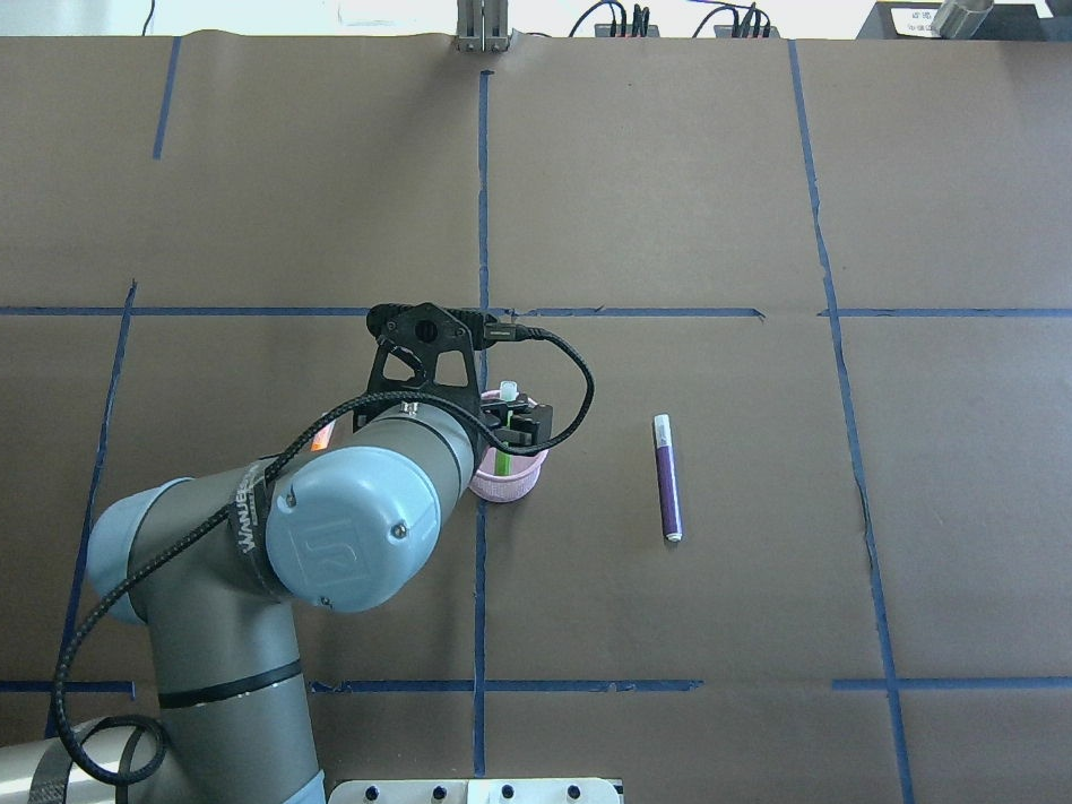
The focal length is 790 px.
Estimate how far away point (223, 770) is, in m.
0.410
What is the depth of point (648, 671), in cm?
76.3
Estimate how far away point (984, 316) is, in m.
0.899
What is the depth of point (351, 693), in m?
0.757
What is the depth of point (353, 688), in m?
0.758
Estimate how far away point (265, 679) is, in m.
0.422
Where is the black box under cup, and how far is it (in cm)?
(1008, 20), 110.5 cm
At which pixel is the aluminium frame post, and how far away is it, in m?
(482, 26), 0.992 m
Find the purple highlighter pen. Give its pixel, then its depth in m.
(663, 424), 0.852 m
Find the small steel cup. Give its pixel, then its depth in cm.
(956, 19), 107.5 cm
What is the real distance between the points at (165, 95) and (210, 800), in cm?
87.9
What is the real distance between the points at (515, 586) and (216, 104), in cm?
69.7
